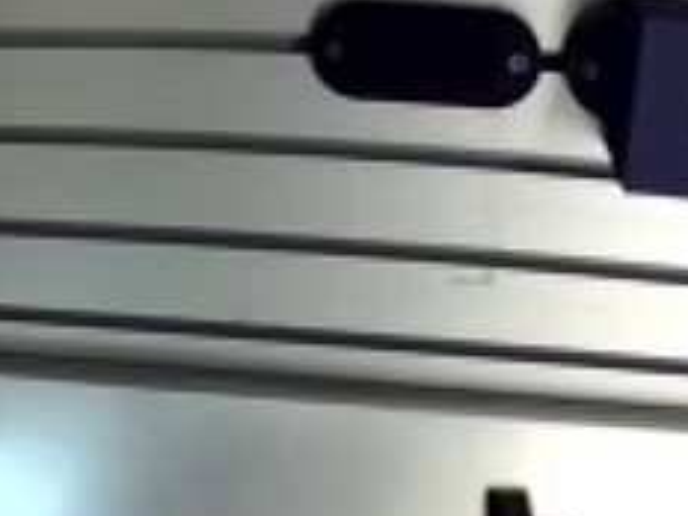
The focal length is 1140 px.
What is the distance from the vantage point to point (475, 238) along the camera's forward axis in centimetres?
55.0

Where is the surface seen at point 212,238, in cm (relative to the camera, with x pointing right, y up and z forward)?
(-6.6, 1.0, 56.9)

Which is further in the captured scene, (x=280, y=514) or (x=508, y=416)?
(x=280, y=514)

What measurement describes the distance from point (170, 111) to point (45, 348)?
0.500 feet

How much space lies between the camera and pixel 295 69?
0.530 metres

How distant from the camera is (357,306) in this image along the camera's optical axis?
0.571 meters

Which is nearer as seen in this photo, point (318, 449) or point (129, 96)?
point (129, 96)

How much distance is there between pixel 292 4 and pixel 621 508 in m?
0.309

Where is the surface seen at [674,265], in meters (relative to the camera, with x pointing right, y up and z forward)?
(0.162, -0.002, 0.543)

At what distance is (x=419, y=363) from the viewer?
1.902 feet

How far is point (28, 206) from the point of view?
57.0 cm

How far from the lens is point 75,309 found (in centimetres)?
59.2

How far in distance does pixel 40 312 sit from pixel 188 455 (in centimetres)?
11.1

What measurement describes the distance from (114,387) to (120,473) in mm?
54

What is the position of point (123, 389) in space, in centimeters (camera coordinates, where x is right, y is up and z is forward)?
(-11.6, -6.8, 59.0)

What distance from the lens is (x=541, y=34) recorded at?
511 mm

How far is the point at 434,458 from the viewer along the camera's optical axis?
58.1 cm

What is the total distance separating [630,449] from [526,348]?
7.6 centimetres

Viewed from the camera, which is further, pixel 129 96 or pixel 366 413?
pixel 366 413

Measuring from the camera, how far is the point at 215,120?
543mm

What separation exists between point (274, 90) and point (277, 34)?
0.027m
